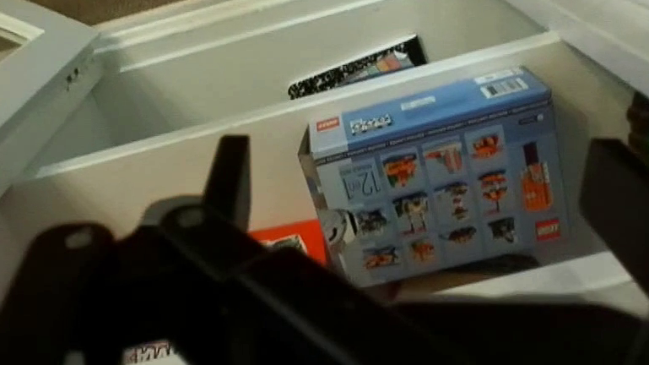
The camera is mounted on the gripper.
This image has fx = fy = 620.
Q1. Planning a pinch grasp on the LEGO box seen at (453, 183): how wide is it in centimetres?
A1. ~20.0 centimeters

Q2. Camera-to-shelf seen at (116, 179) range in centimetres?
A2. ~56.4 centimeters

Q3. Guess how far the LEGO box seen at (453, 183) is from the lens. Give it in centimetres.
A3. ~49.9 centimeters

